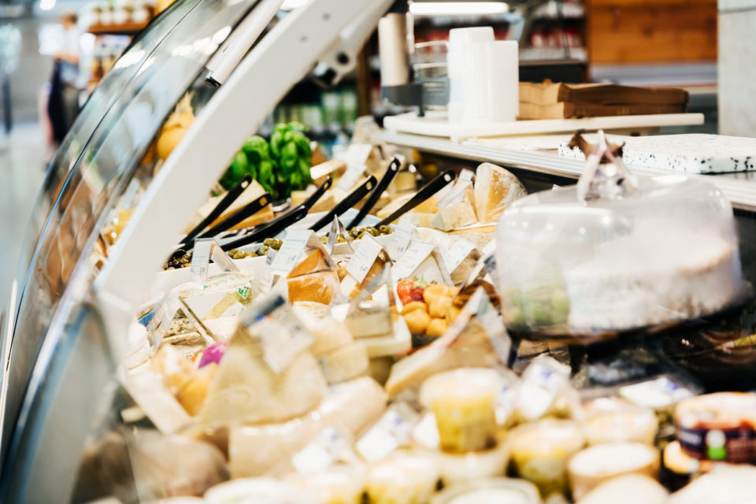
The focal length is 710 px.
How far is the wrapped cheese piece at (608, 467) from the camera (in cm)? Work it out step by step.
Edge pixels: (569, 478), (658, 451)
True size: about 11.3 cm
Size in the image = sqrt((658 - 569)^2 + (478 - 451)^2) = 93 px
Depth = focal length * true size / size in the image = 710 * 11.3 / 93 = 86.3 cm
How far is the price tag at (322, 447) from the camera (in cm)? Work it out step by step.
Edge pixels: (292, 457), (353, 443)
True size: about 7.8 cm
Size in the image = sqrt((353 - 292)^2 + (457 - 443)^2) = 63 px
Depth = focal length * true size / size in the image = 710 * 7.8 / 63 = 87.9 cm
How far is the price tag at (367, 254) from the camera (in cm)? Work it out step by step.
Edge pixels: (375, 238), (351, 276)
True size: about 9.9 cm
Size in the image = sqrt((375 - 351)^2 + (276 - 238)^2) = 45 px
Depth = focal length * true size / size in the image = 710 * 9.9 / 45 = 156.2 cm
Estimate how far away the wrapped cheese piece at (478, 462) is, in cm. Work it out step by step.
Edge pixels: (439, 468), (509, 459)
True size: about 8.5 cm
Size in the image = sqrt((509 - 439)^2 + (468 - 459)^2) = 71 px
Depth = focal length * true size / size in the image = 710 * 8.5 / 71 = 85.0 cm
